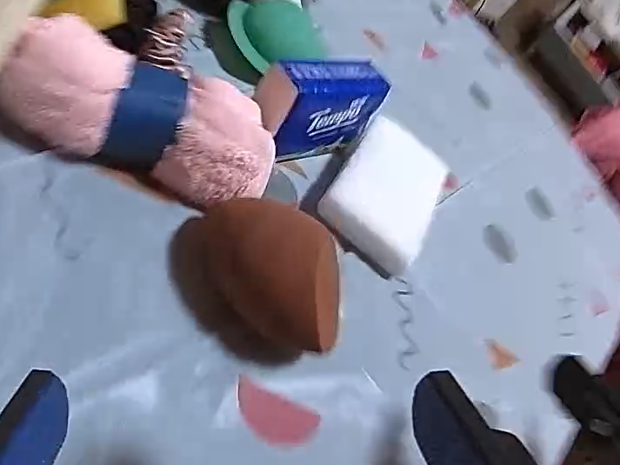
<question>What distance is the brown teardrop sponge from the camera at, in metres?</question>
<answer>0.206</answer>
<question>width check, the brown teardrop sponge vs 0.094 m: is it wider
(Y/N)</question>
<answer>N.</answer>
